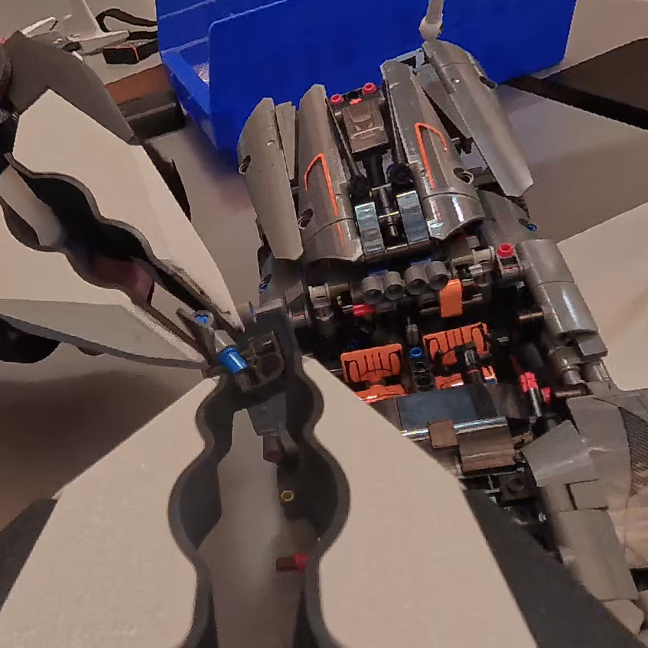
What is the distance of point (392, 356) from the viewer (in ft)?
0.782

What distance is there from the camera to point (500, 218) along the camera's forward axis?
0.271 m

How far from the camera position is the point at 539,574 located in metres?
0.080

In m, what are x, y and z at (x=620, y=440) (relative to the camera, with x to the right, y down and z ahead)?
(0.083, 0.035, 0.182)

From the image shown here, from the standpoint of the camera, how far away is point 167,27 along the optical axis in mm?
600

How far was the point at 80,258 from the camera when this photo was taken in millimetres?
231

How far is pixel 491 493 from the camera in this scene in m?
0.184

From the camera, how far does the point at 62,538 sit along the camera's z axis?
3.08 inches

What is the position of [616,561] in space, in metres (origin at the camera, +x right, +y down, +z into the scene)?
(0.072, 0.061, 0.154)

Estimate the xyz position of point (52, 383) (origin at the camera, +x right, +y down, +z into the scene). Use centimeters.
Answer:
(-15.0, 3.5, 32.5)

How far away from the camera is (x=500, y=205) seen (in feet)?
0.910

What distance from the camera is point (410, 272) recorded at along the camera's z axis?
0.241 m
